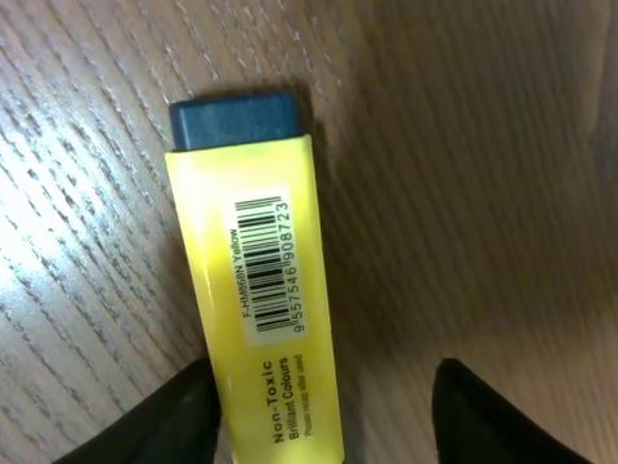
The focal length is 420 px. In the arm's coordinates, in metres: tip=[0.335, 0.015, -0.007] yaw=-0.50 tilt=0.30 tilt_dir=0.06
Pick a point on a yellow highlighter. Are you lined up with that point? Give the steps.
Yellow highlighter: at (238, 161)
Where the gripper would land: (319, 380)
Gap right in the image ≈ -0.016 m
Gap up in the image ≈ 0.050 m
Image right, in the arm's axes = (cos(yaw), sin(yaw)) = (cos(-0.50), sin(-0.50)) = (0.878, -0.479)
Image up, in the arm's axes = (-sin(yaw), cos(yaw)) = (0.479, 0.878)
Move = gap right × image right + gap up × image up = -0.016 × (0.878, -0.479) + 0.050 × (0.479, 0.878) = (0.010, 0.052) m
Target = tip + move = (0.335, 0.015) + (0.010, 0.052) = (0.345, 0.067) m
Distance to move = √(0.010² + 0.052²) = 0.053 m
Lined up (within 0.02 m)? 0.053 ≥ 0.02, so no
